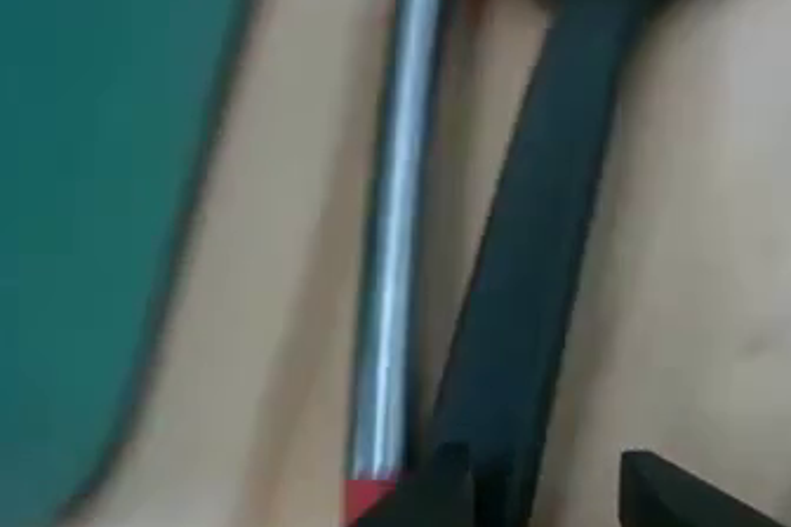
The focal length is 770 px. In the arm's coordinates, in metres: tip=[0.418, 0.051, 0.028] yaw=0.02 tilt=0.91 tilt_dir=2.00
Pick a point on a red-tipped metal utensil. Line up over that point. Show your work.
Red-tipped metal utensil: at (394, 269)
Where the gripper would land: (568, 490)
Error right in the picture ≈ -0.031 m
Error up in the picture ≈ 0.045 m
Picture right, in the arm's axes = (cos(yaw), sin(yaw)) = (cos(0.02), sin(0.02)) = (1.000, 0.020)
Picture up, in the arm's axes = (-sin(yaw), cos(yaw)) = (-0.020, 1.000)
Move = error right · picture right + error up · picture up = -0.031 · (1.000, 0.020) + 0.045 · (-0.020, 1.000) = (-0.032, 0.044) m
New position = tip + move = (0.418, 0.051) + (-0.032, 0.044) = (0.386, 0.095) m
Length of the move = √((-0.032)² + 0.044²) = 0.054 m
Lined up before the move (within 0.02 m)? 0.054 ≥ 0.02, so no
